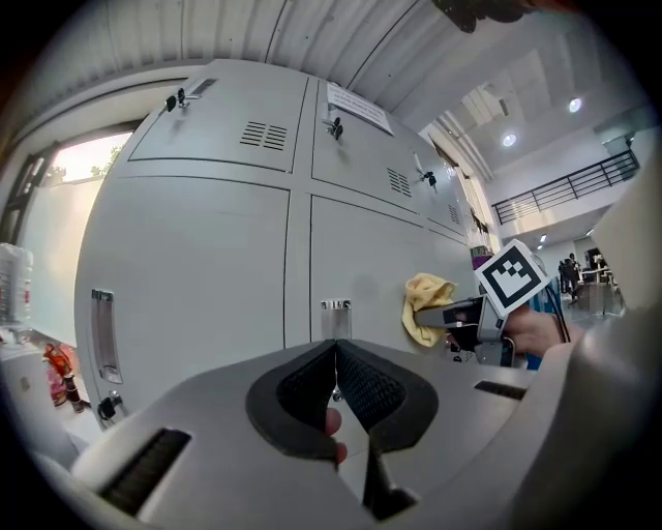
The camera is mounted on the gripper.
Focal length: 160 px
front-most of pixel (222, 314), pixel (410, 314): pixel (222, 314)
more distant: pixel (469, 178) or pixel (411, 230): pixel (469, 178)
farther from viewpoint pixel (280, 317) vs pixel (392, 186): pixel (392, 186)
distance from pixel (469, 178) to pixel (222, 314) (cm): 698.0
pixel (263, 238) camera depth (cm): 16.8
